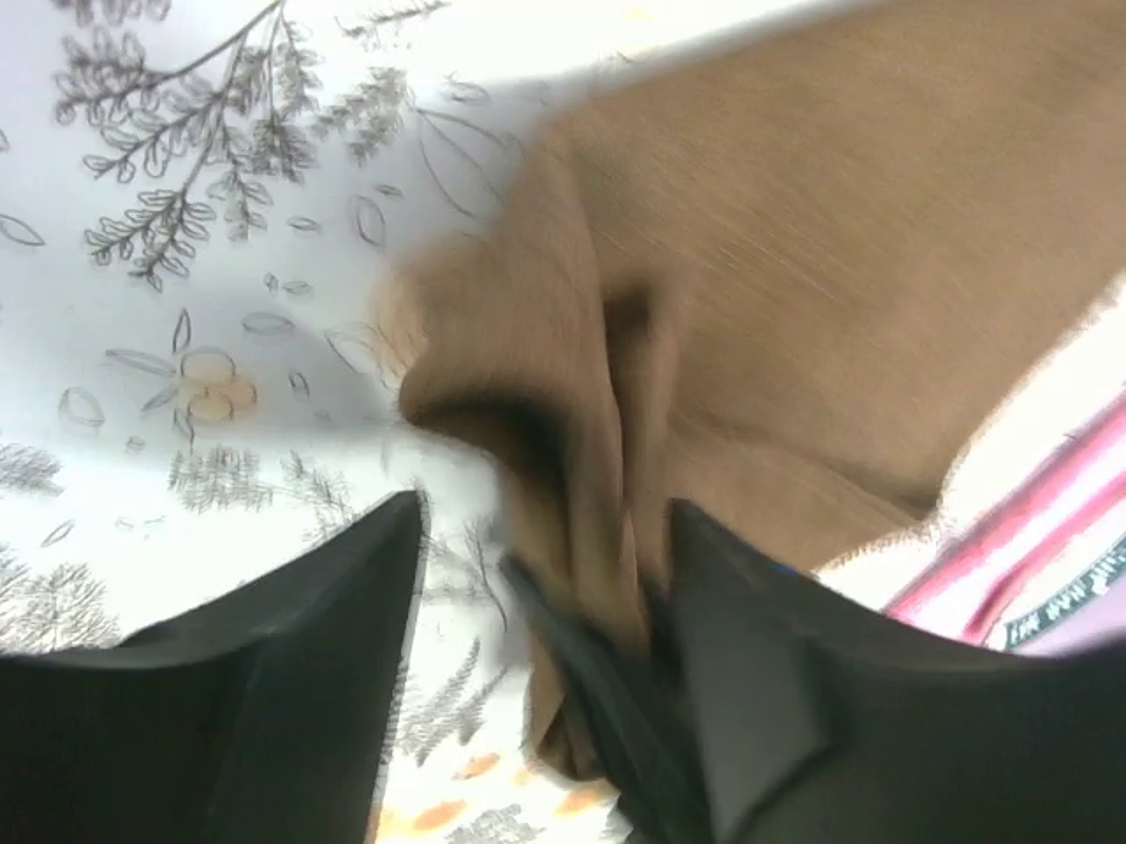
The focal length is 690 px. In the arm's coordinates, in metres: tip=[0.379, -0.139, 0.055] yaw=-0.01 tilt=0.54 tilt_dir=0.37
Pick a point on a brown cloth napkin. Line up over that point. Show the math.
Brown cloth napkin: pixel (764, 276)
Spot straight below the gripper: (498, 451)
Error right in the picture ≈ 0.082 m
Error up in the picture ≈ 0.025 m
Picture right, in the arm's axes = (cos(yaw), sin(yaw)) = (cos(-0.01), sin(-0.01)) = (1.000, -0.010)
Picture up, in the arm's axes = (-sin(yaw), cos(yaw)) = (0.010, 1.000)
Move = error right · picture right + error up · picture up = 0.082 · (1.000, -0.010) + 0.025 · (0.010, 1.000) = (0.082, 0.024) m
Target = tip + move = (0.379, -0.139) + (0.082, 0.024) = (0.461, -0.115) m
Length of the move = √(0.082² + 0.024²) = 0.085 m
Already lined up (within 0.02 m)? 0.085 ≥ 0.02, so no
